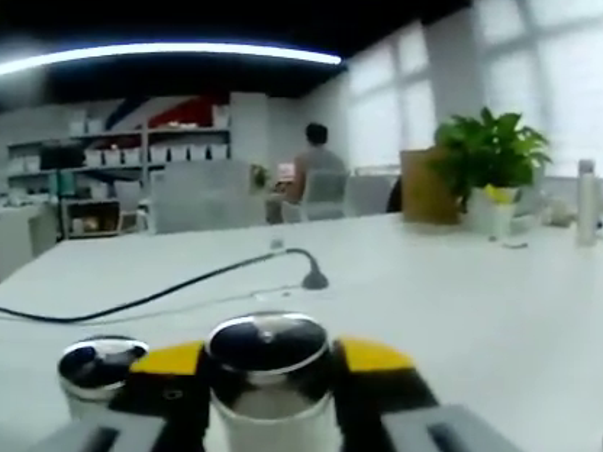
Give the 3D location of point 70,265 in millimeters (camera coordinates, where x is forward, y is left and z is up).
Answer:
(500, 485, -93)

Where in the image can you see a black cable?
[164, 290]

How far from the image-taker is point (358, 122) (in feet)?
13.295

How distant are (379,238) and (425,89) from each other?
2774 millimetres

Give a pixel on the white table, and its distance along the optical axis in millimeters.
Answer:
(484, 313), 311 millimeters

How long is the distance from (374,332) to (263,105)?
5360 millimetres

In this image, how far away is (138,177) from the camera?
438.9 centimetres

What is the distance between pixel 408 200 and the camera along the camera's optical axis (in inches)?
40.58

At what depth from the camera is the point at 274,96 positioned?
522.2cm

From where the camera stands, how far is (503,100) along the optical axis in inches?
78.92

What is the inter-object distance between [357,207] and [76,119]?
4.574 m

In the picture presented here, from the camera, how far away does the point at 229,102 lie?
4884mm

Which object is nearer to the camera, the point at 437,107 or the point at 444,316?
the point at 444,316

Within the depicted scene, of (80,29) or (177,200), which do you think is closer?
(177,200)

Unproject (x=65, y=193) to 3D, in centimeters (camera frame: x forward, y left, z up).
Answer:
(282.2, 282.3, 35.8)

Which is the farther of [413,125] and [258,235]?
[413,125]

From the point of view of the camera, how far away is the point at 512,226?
84.0 cm

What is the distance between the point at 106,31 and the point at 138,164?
90.44 inches

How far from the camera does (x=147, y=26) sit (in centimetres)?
266.7

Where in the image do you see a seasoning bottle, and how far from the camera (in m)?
(270, 425), 0.094 m
